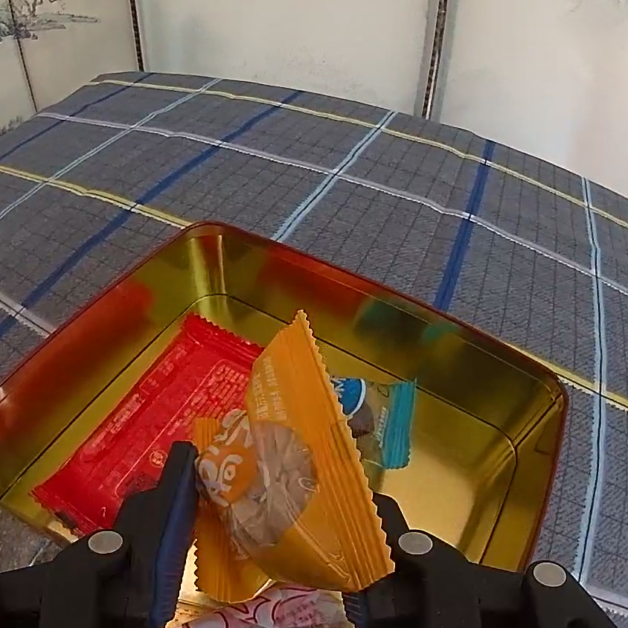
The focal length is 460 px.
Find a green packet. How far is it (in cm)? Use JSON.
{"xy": [376, 411], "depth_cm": 16.4}
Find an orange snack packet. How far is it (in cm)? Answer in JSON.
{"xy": [282, 478], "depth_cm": 8.8}
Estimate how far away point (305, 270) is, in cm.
19.2
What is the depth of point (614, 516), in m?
0.152
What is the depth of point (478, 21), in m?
0.411
